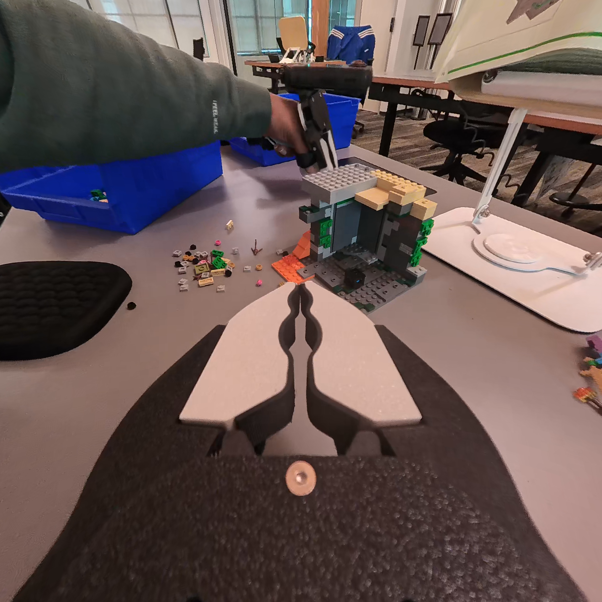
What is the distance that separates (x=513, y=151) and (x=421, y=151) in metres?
1.73

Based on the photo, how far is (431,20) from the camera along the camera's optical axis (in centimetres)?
374.7

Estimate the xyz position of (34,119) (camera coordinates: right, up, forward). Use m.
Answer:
(-0.233, 0.159, 0.221)

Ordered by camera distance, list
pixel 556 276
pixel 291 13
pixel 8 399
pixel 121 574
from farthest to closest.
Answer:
pixel 291 13 → pixel 556 276 → pixel 8 399 → pixel 121 574

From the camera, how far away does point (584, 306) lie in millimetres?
258

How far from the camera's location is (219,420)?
6.4 cm

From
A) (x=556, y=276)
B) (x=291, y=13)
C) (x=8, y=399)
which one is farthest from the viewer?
(x=291, y=13)

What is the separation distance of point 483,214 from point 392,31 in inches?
215.04

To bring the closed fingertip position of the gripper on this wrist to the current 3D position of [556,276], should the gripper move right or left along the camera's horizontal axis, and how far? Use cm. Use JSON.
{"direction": "right", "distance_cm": 29.3}

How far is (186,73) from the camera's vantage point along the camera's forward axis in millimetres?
291

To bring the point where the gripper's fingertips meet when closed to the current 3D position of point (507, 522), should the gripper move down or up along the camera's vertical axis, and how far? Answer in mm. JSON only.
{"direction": "down", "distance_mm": 50}

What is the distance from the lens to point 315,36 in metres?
3.55

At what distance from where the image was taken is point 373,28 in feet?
13.51

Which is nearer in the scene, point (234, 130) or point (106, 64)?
point (106, 64)

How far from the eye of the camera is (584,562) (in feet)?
0.44

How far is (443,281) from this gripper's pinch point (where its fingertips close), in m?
0.22

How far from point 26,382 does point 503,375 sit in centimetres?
39.6

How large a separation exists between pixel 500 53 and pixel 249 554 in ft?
1.24

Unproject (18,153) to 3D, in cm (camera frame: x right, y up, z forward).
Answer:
(-25.8, 13.5, 23.1)

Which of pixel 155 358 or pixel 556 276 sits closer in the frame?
pixel 155 358

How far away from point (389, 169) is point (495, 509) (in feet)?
2.07

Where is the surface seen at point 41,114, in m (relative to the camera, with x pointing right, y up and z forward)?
(-0.227, 0.164, 0.222)

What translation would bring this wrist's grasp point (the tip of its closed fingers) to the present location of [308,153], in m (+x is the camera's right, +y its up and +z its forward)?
(0.011, 0.234, 0.271)

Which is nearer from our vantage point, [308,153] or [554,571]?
[554,571]

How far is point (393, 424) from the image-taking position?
63mm

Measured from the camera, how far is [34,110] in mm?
218

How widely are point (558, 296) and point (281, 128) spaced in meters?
0.42
